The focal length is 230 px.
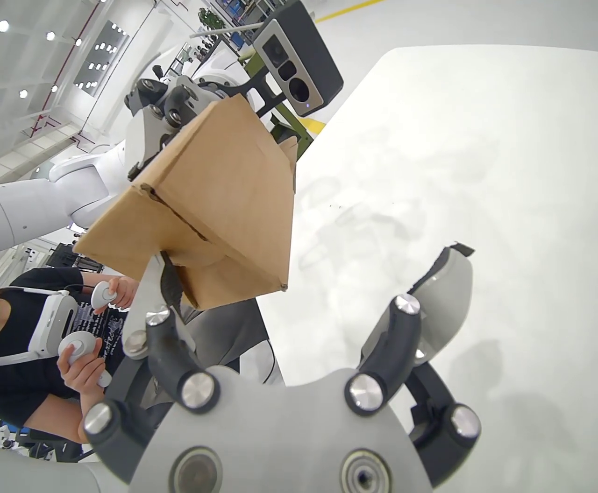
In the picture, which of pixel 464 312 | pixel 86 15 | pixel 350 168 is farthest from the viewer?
pixel 86 15

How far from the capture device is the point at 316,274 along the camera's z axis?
0.381 metres

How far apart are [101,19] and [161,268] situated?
6.433 meters

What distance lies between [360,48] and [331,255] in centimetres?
197.8

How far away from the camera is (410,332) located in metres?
0.069

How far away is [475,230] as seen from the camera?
244mm

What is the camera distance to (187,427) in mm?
50

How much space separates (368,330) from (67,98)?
6546 millimetres

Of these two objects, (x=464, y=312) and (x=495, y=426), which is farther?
(x=495, y=426)

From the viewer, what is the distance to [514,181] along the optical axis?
0.234 metres

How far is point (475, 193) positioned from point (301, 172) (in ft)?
1.161

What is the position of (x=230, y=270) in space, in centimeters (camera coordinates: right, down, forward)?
(-3.6, 2.1, 12.3)

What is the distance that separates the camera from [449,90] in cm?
33.7

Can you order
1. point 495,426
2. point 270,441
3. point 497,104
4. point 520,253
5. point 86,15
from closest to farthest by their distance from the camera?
point 270,441 < point 495,426 < point 520,253 < point 497,104 < point 86,15

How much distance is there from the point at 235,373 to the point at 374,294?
0.887ft

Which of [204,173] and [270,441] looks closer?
[270,441]

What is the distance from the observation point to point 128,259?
0.390ft

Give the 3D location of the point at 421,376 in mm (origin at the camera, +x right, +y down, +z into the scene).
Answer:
(45, 52, 75)

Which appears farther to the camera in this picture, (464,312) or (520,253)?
(520,253)

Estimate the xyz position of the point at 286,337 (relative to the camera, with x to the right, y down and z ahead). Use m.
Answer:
(-0.014, 0.179, 0.372)

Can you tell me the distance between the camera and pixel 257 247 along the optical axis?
0.123 metres

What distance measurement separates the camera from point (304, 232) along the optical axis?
443 mm

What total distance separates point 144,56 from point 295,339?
605.9cm
